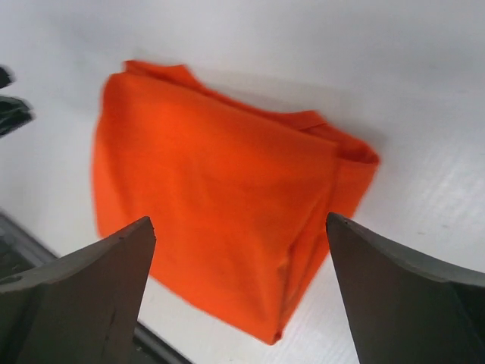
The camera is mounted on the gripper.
the orange cloth seen at (238,182) forward distance from tips along the gripper's axis	7.4 centimetres
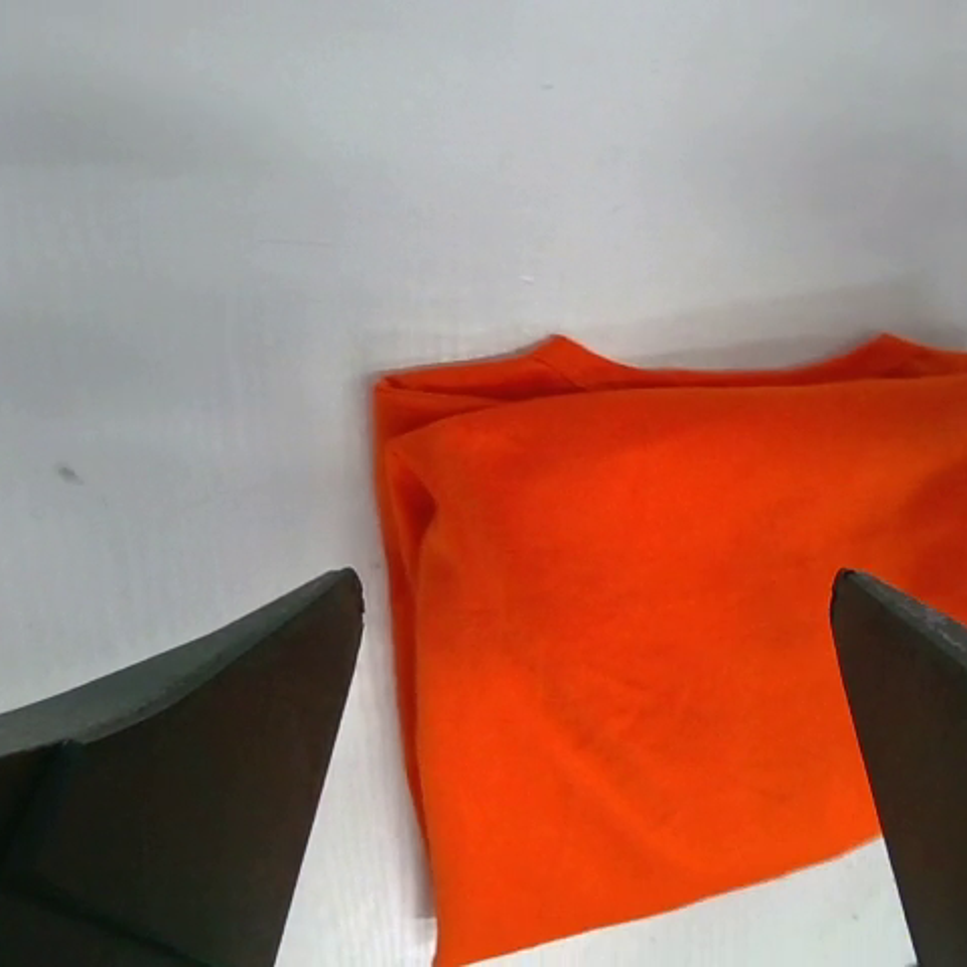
the orange cloth seen at (619,542) forward distance from tips along the gripper's axis	6.7 centimetres
